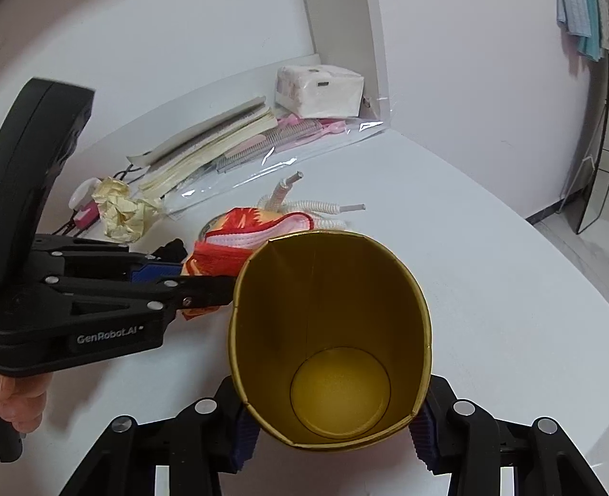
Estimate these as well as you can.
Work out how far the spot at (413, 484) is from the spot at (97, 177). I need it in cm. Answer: approx 57.8 cm
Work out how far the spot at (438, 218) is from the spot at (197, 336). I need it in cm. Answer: approx 20.8 cm
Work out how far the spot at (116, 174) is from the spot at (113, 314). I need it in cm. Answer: approx 44.7 cm
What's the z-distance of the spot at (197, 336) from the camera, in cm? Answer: Around 19.4 cm.
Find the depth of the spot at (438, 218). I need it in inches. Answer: The depth is 8.8 in.
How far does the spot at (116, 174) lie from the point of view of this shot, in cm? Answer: I'd say 42.2 cm.
